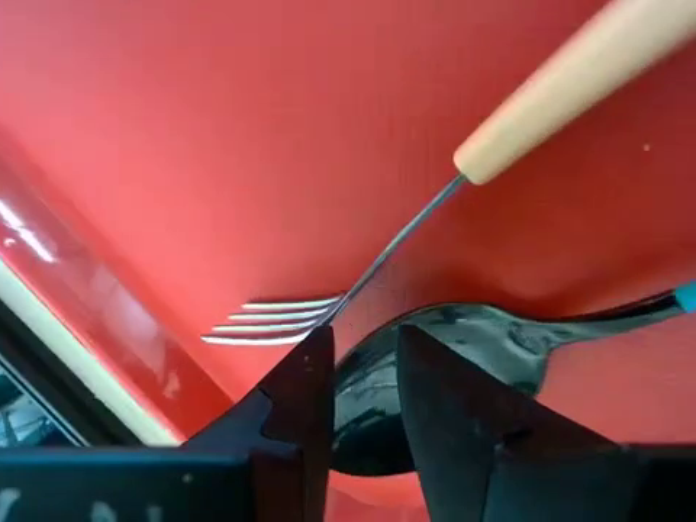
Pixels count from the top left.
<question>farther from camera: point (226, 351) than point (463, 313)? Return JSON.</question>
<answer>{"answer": true}</answer>
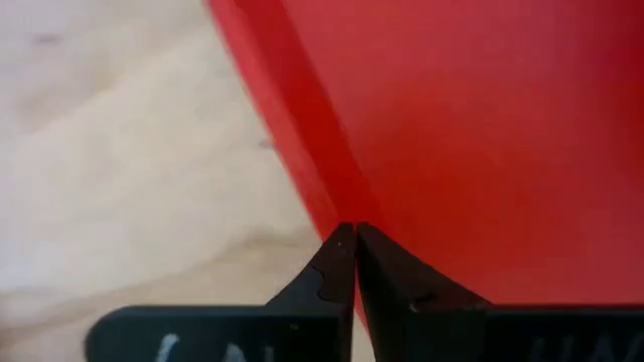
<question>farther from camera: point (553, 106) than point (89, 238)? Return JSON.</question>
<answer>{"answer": false}</answer>
